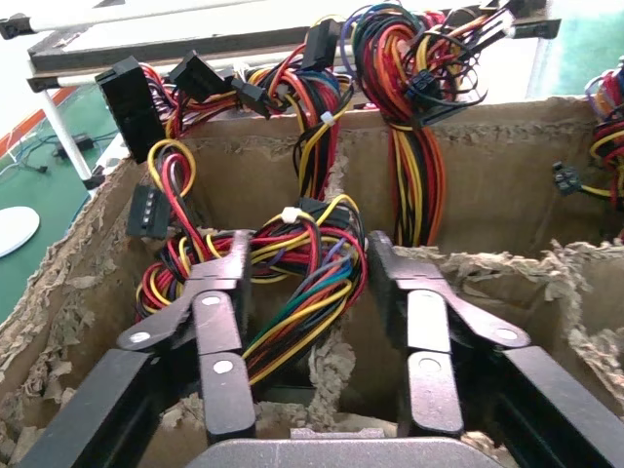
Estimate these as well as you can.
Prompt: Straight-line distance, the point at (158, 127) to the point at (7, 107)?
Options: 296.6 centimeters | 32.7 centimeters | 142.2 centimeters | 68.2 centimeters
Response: 296.6 centimeters

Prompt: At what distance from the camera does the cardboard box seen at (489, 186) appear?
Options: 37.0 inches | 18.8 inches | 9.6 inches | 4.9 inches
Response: 9.6 inches

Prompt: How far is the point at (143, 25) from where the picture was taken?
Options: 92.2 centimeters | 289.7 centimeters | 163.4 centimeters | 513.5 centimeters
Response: 92.2 centimeters

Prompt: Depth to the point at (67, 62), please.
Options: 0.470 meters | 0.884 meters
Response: 0.884 meters

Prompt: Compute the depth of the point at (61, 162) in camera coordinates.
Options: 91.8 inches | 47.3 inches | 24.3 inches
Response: 91.8 inches

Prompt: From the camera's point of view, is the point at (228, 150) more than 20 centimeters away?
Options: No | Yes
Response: Yes

